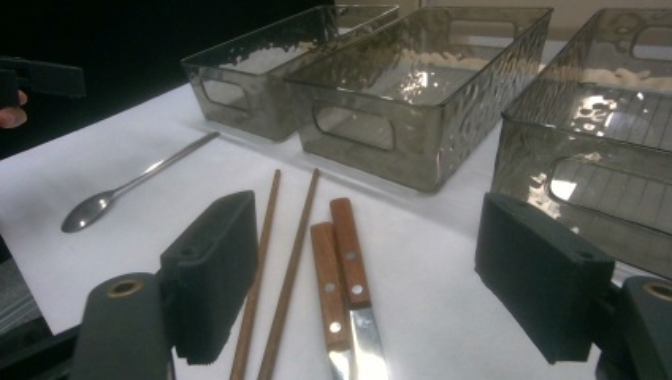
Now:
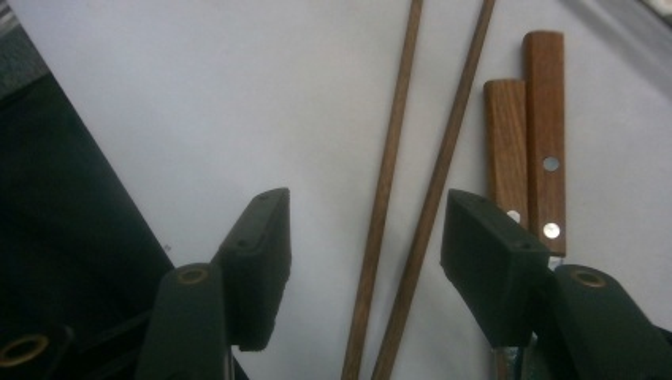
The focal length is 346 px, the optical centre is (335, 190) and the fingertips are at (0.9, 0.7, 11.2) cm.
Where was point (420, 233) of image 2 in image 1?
[278, 314]
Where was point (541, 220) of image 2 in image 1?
[350, 285]
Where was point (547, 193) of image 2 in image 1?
[351, 271]
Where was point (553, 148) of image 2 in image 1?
[351, 247]
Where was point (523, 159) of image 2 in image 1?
[333, 257]
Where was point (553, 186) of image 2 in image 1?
[355, 266]
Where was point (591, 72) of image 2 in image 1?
[373, 212]
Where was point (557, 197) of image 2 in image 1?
[357, 271]
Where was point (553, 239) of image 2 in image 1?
[358, 294]
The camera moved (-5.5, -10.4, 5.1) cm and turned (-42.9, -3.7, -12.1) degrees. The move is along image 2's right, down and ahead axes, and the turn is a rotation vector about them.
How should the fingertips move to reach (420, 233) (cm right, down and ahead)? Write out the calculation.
In image 1: (278, 314)
Lens distortion: small
Corrected for the turn = (278, 314) rotated by (42.9, 3.7, 12.1) degrees = (304, 31)
Parallax in y = 31 − 233 = -202 px
Pixels from centre = 31 − 190 = -159 px
Depth = (focal length × move down − pixels from centre × move ahead) ÷ parallax = (346 × (-10.4) − (-159) × 5.1) ÷ (-202) = (-3598.4 − (-810.9)) ÷ (-202) = -2787.5 ÷ (-202) = 13.8 cm
Right of the camera = (x − centre x) × depth ÷ focal length = (420 − 335) × 13.8 ÷ 346 = 3.4 cm
Down from the camera = (y − centre y) × depth ÷ focal length = (233 − 190) × 13.8 ÷ 346 = 1.7 cm
From the fingertips = (right, down, depth) − fingertips = (3.4, 1.7, 13.8) − (0.9, 0.7, 11.2) = (2.5, 1.0, 2.6) cm
Is that point where the fingertips would close? no
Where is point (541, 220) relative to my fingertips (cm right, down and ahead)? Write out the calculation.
In image 1: (350, 285)
Lens distortion: small
Corrected for the turn = (350, 285) rotated by (42.9, 3.7, 12.1) degrees = (384, 16)
Parallax in y = 16 − 220 = -204 px
Pixels from centre = 16 − 190 = -174 px
Depth = (focal length × move down − pixels from centre × move ahead) ÷ parallax = (346 × (-10.4) − (-174) × 5.1) ÷ (-204) = (-3598.4 − (-887.4)) ÷ (-204) = -2711 ÷ (-204) = 13.3 cm
Right of the camera = (x − centre x) × depth ÷ focal length = (541 − 335) × 13.3 ÷ 346 = 7.9 cm
Down from the camera = (y − centre y) × depth ÷ focal length = (220 − 190) × 13.3 ÷ 346 = 1.2 cm
From the fingertips = (right, down, depth) − fingertips = (7.9, 1.2, 13.3) − (0.9, 0.7, 11.2) = (7.0, 0.5, 2.1) cm
Is that point where the fingertips would close? no
